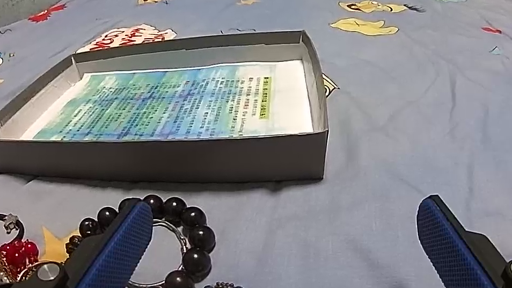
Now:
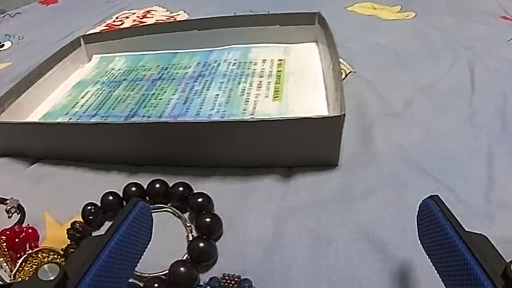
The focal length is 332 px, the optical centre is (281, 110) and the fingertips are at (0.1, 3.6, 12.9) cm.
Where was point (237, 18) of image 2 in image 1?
[224, 37]
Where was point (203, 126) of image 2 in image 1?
[194, 144]
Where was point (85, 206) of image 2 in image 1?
[83, 221]
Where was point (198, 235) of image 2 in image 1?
[192, 246]
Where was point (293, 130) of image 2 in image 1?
[280, 146]
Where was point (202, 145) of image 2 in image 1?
[193, 162]
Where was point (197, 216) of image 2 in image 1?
[191, 230]
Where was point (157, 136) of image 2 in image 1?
[150, 153]
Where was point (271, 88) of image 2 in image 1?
[258, 106]
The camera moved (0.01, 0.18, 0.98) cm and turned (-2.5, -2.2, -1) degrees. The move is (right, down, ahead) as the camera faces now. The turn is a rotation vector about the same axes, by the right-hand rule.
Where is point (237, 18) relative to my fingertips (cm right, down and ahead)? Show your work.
Same point in image 1: (224, 37)
Lens distortion: small
Without the rotation = (224, 37) rotated by (2.5, 2.2, 1) degrees = (238, 21)
Shift in y = 21 - 18 = 3 px, too small to triangulate
Estimated depth ≈ 33.7 cm
Right of the camera ≈ -4.6 cm
Down from the camera ≈ -9.7 cm
Offset = (right, down, depth) - fingertips = (-4.6, -9.7, 33.7) - (0.1, 3.6, 12.9) = (-4.7, -13.3, 20.8) cm
Would the fingertips close on that exact spot? no
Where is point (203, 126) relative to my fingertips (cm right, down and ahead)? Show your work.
Same point in image 1: (194, 144)
Lens distortion: small
Without the rotation = (194, 144) rotated by (2.5, 2.2, 1) degrees = (207, 128)
Shift in x = 207 - 203 = 4 px, too small to triangulate
Estimated depth ≈ 17.7 cm
Right of the camera = (x - centre x) * depth / focal length = (203 - 281) * 17.7 / 332 = -4.2 cm
Down from the camera = (y - centre y) * depth / focal length = (126 - 110) * 17.7 / 332 = 0.9 cm
Offset = (right, down, depth) - fingertips = (-4.2, 0.9, 17.7) - (0.1, 3.6, 12.9) = (-4.3, -2.7, 4.8) cm
Would the fingertips close on that exact spot? no
